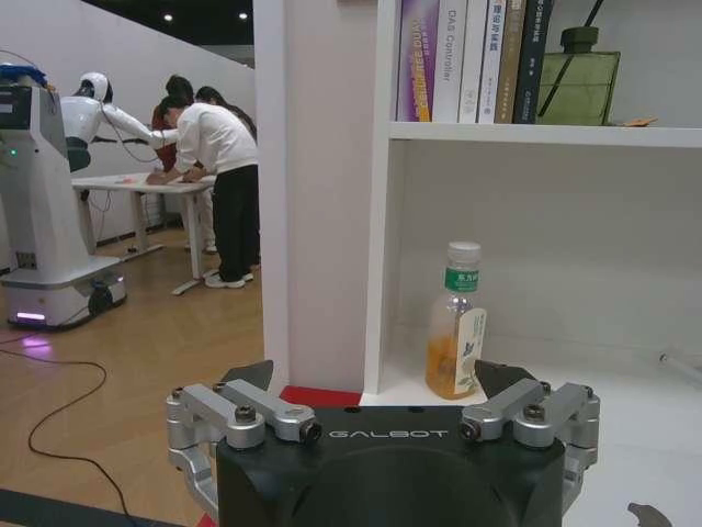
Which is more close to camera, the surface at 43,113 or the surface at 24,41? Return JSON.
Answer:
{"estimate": "surface at 43,113"}
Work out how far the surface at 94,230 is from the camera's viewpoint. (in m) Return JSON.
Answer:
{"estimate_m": 4.08}
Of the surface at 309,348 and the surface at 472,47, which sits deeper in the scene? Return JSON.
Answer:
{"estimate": "surface at 309,348"}
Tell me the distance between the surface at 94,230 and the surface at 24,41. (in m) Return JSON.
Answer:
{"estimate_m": 1.59}
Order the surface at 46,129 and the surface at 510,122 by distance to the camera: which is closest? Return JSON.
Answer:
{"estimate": "surface at 510,122"}
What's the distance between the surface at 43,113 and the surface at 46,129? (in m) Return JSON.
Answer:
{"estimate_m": 0.07}
